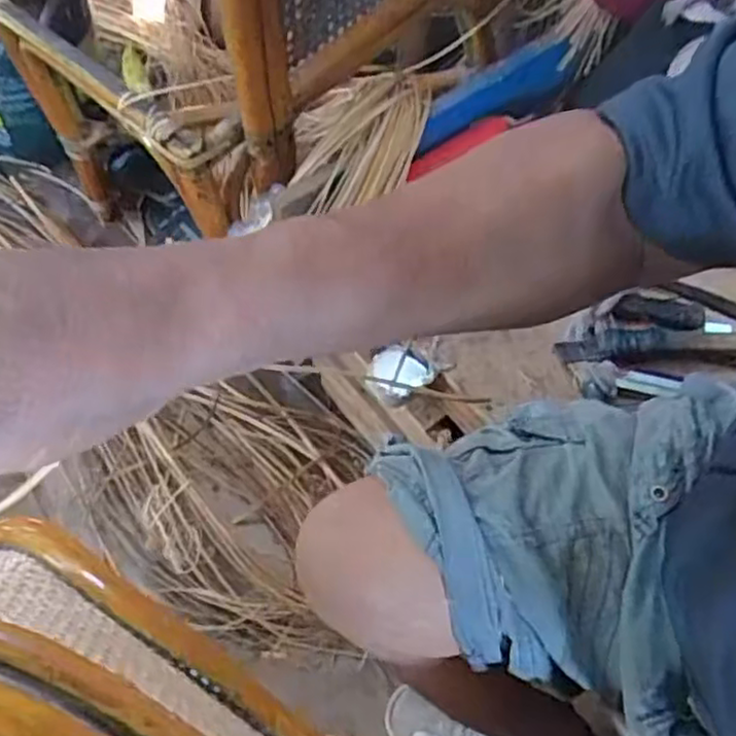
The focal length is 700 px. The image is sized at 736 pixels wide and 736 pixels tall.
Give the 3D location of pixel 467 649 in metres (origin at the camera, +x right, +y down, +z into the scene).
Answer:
(0.067, 0.194, 0.500)

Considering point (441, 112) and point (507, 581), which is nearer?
point (507, 581)

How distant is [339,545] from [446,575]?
3.12 inches

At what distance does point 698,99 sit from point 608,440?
28.8cm

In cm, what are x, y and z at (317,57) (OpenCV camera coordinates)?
(-5.1, -30.1, 66.8)

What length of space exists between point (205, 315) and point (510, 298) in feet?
0.43

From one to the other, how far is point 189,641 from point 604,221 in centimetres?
49.6

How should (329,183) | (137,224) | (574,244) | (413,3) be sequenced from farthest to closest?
(137,224) > (413,3) > (329,183) > (574,244)

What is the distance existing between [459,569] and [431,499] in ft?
0.16

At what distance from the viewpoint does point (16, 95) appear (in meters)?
1.03

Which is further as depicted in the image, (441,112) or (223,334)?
(441,112)

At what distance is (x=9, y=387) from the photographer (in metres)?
0.15

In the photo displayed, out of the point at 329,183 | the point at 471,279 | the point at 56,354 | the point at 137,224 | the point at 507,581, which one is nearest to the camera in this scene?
the point at 56,354

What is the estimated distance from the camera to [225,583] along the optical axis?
77.6 centimetres

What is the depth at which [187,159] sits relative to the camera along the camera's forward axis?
0.64m

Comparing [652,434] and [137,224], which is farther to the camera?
[137,224]

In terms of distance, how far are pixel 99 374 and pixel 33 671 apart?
0.29m

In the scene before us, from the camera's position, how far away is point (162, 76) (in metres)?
1.43

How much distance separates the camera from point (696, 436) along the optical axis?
0.49m

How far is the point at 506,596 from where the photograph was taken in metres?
0.47

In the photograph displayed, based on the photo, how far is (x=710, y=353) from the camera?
25.83 inches

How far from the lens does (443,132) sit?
710mm

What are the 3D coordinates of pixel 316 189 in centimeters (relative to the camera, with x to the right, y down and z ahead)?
(-5.0, -16.6, 64.6)
